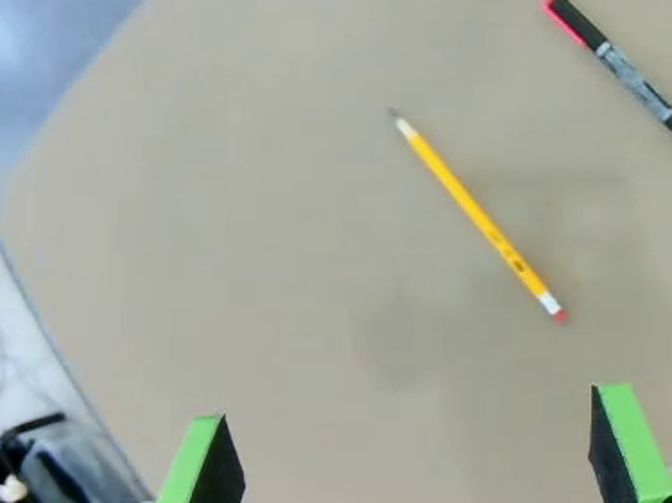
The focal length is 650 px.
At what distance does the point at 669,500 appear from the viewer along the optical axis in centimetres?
9.4

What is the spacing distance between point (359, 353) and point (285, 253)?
7.8 cm

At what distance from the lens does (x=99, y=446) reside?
1.67m

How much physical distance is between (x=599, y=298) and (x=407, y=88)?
0.548ft

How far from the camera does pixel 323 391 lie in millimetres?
405

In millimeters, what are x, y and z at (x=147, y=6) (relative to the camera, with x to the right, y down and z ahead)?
(-145, -182, 453)

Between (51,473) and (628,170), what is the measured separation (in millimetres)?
1708

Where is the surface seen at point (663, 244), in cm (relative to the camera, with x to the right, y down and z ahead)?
(18.1, -0.3, 32.8)

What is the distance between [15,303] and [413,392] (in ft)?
5.62

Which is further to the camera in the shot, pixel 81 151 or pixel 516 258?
pixel 81 151

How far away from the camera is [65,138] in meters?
0.48

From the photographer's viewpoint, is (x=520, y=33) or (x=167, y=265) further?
(x=167, y=265)

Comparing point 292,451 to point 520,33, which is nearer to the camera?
point 520,33

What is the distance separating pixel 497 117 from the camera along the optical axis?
361mm

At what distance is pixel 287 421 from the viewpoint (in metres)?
0.41

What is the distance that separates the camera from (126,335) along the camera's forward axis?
46.2 centimetres

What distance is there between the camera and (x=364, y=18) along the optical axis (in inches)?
15.36

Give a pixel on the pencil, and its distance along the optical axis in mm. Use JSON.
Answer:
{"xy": [475, 217], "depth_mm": 360}
